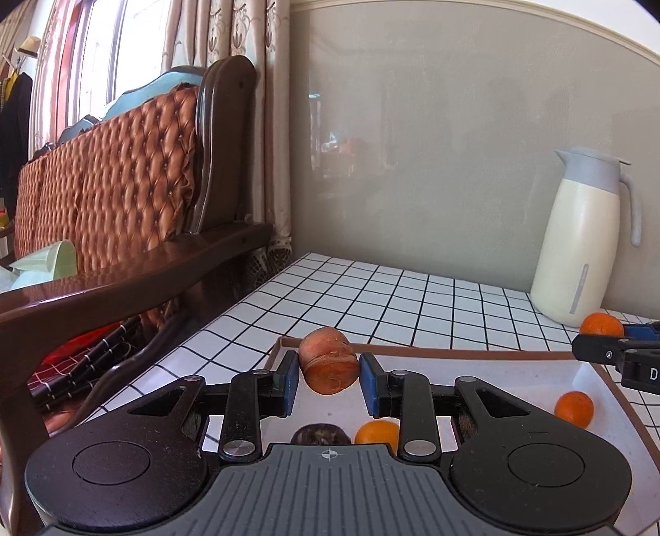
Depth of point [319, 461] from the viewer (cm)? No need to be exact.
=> Approx. 6 centimetres.
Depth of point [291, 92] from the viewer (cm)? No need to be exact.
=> Approx. 54 centimetres.
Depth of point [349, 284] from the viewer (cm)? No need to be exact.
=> Approx. 49 centimetres.
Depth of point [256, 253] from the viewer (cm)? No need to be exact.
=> Approx. 63 centimetres.
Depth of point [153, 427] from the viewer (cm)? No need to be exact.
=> Approx. 6 centimetres.
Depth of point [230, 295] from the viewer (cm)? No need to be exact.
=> Approx. 54 centimetres.
